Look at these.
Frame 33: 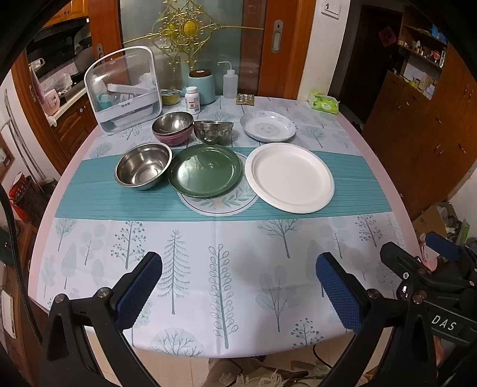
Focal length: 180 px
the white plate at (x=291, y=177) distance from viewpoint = 43.6 cm
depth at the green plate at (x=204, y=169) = 42.5 cm
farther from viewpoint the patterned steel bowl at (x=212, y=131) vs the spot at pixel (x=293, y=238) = the patterned steel bowl at (x=212, y=131)
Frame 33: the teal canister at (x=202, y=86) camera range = 56.6 cm
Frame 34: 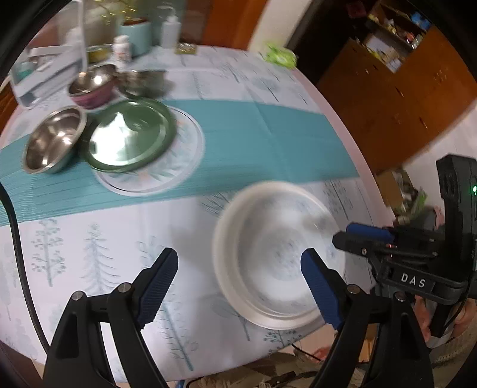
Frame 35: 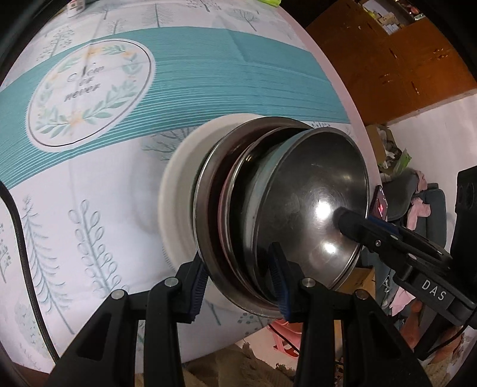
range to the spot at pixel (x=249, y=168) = 10.0 cm
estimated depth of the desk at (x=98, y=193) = 14.0 cm
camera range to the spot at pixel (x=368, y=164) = 34.6 cm
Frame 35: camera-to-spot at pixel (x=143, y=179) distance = 16.1 cm
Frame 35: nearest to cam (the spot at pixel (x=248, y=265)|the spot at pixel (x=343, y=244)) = the spot at pixel (x=248, y=265)
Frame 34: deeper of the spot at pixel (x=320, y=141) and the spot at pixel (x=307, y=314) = the spot at pixel (x=320, y=141)
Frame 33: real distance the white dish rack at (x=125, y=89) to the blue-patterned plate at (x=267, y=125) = 49.3 cm
